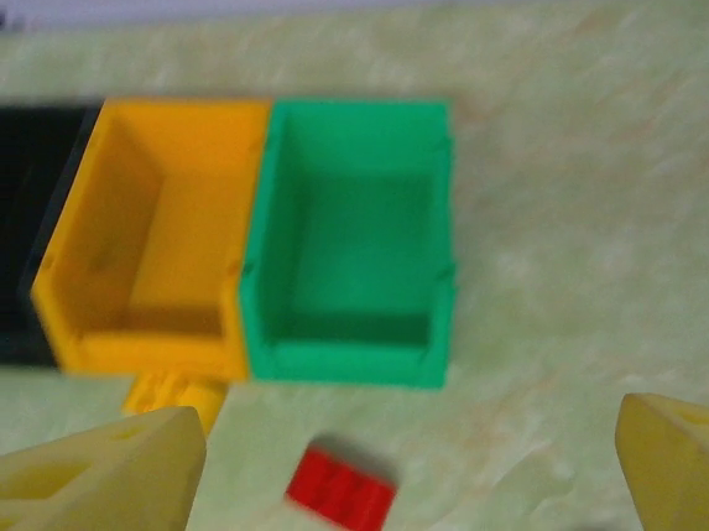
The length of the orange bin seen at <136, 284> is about 182 mm.
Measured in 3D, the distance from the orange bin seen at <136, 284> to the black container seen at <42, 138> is 134 mm.
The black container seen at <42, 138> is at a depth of 363 mm.
